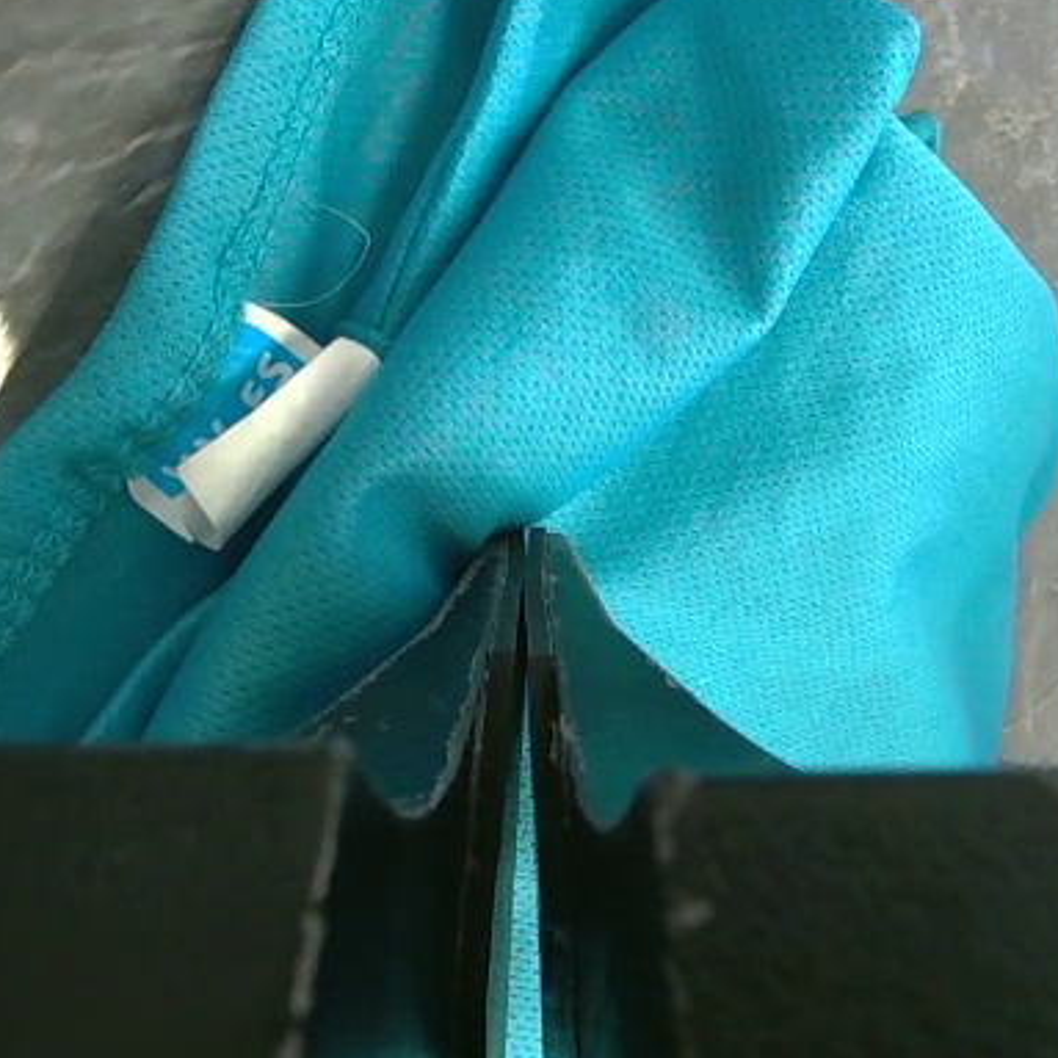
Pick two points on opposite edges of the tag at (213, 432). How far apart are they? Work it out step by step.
Actual span: about 2.6 cm
Edge pixels: (158, 517), (286, 324)
Span in the image = sqrt((286 - 158)^2 + (517 - 324)^2) = 232 px
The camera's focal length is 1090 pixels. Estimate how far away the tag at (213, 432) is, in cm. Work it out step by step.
Distance from the camera = focal length * actual span / span in the image = 1090 * 2.6 / 232 = 12.2 cm
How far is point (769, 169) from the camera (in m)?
0.138
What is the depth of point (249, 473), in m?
0.120
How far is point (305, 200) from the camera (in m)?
0.126
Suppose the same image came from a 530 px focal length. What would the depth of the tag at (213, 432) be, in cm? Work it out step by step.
Distance from the camera = focal length * actual span / span in the image = 530 * 2.6 / 232 = 5.9 cm
